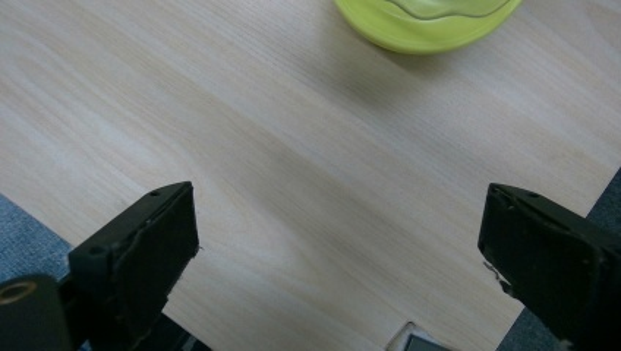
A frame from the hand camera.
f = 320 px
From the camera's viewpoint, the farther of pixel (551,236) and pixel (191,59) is pixel (191,59).
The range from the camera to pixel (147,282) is 6.9 centimeters.
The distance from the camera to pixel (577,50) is 15.9 centimeters.
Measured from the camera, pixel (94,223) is 16.6 centimeters away.
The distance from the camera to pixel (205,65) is 16.6 centimeters.
